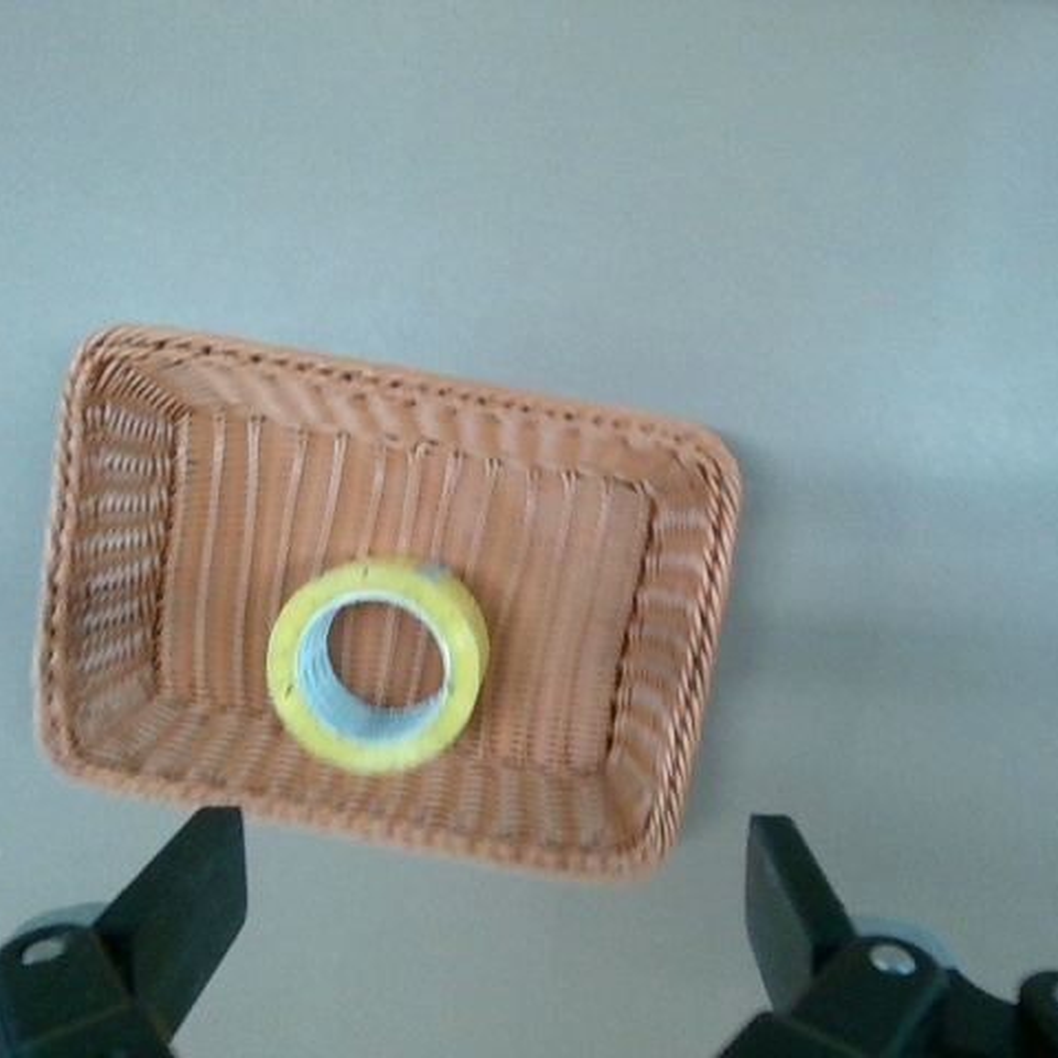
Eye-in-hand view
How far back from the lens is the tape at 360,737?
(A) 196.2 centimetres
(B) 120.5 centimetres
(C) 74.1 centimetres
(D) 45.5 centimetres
D

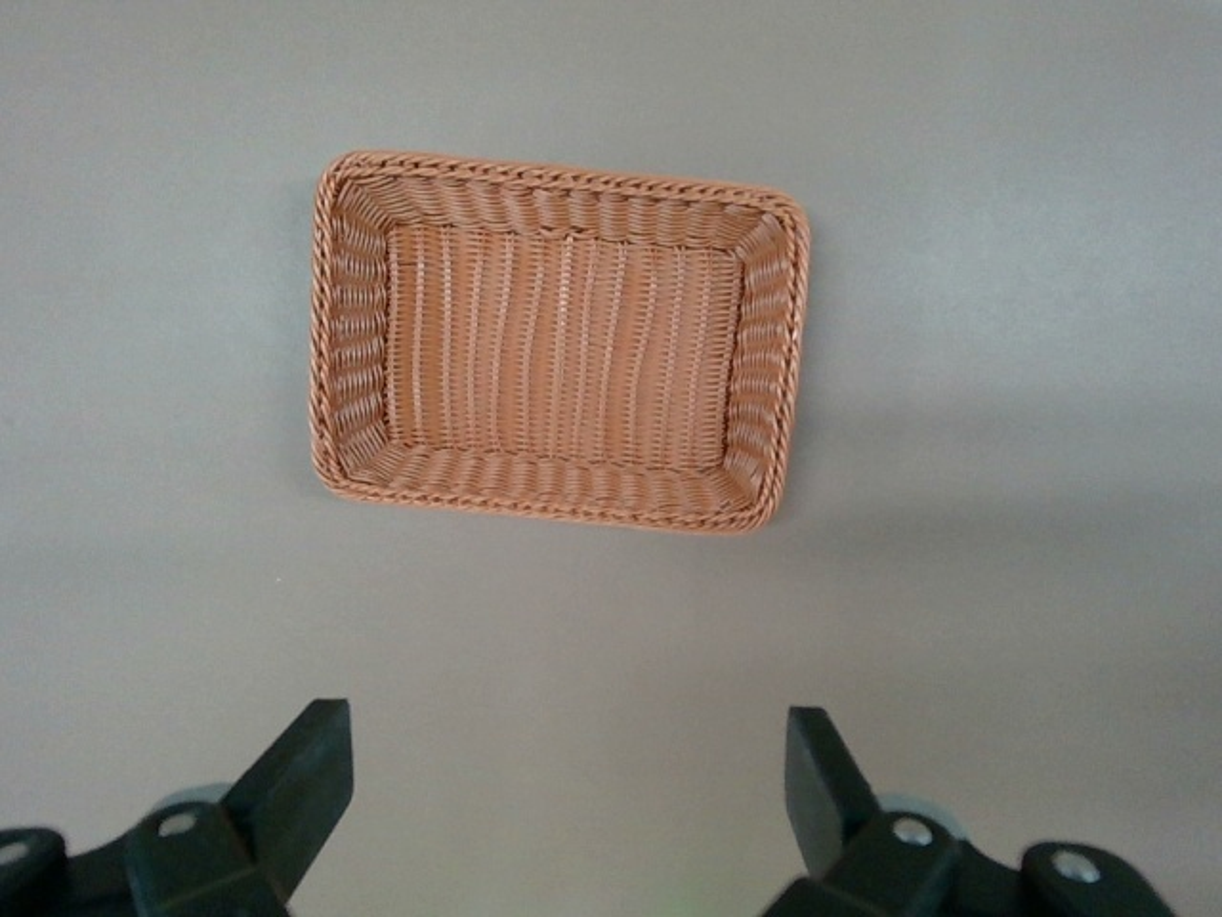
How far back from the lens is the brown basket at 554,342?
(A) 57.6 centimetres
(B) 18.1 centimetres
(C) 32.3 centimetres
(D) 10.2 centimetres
A

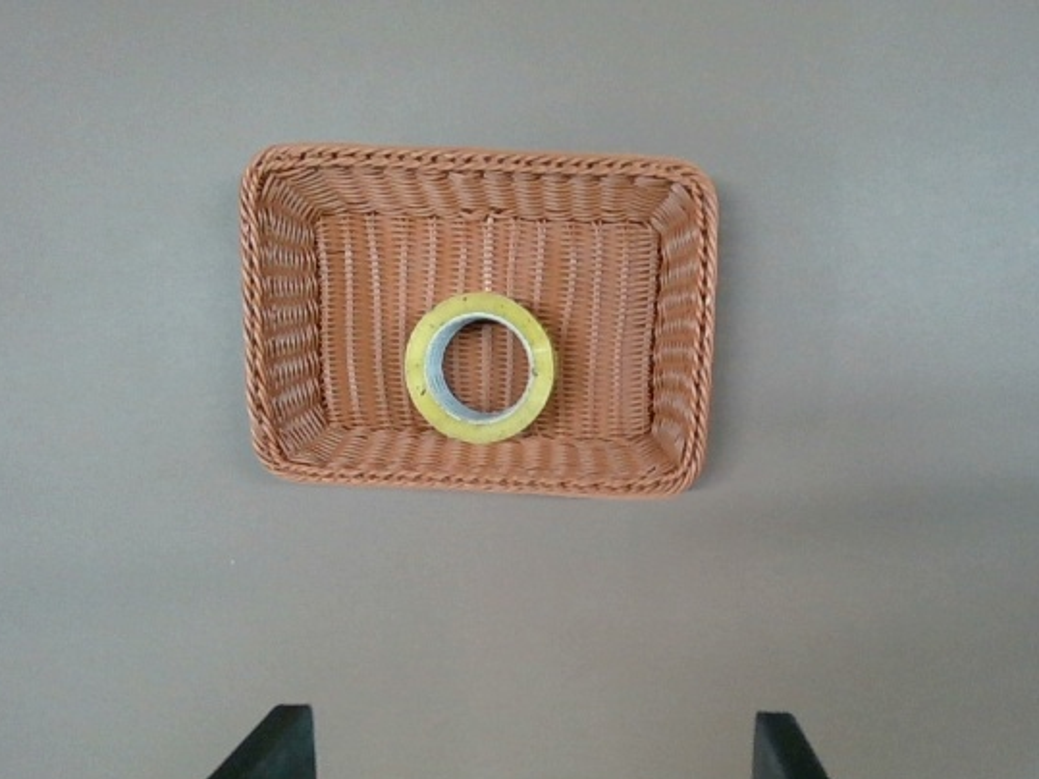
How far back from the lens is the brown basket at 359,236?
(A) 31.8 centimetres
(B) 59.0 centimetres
B

